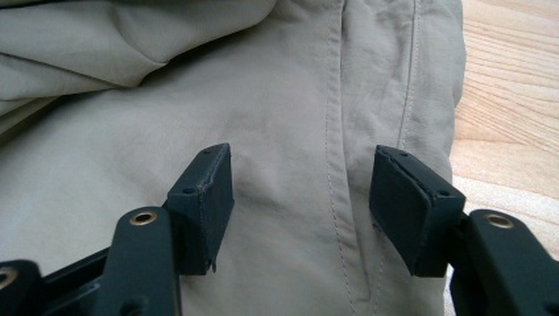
### What depth would a depth sensor at the camera report for the spot at pixel (x=265, y=32)? Use millimeters. A rough figure will do. Tell me briefly.
Estimated at 138 mm.

### distance the spot at pixel (x=19, y=140) and the spot at pixel (x=359, y=127)
Use millimeters. A rough figure will do. Tell me briefly.
roughly 129 mm

### What is the depth value of the spot at pixel (x=61, y=220)? Use millimeters. A rough figure will do. Tell me briefly.
Its depth is about 93 mm.

### Report the depth value at the spot at pixel (x=359, y=127). Use millimeters. A rough figure will do. Tell me briefly.
It's roughly 103 mm from the lens.

### Depth reading at the spot at pixel (x=218, y=69)? Use millimeters. A rough figure will do. Tell me briefly.
About 125 mm.

### What's the camera's distance to the spot at pixel (x=443, y=111)? Use millimeters. A rough figure will do. Tell me briefly.
103 mm from the camera.

### Please report the distance between the lens and the spot at pixel (x=117, y=133). Use millimeters. A rough figure will do. Tell me briefly.
It's about 105 mm away.

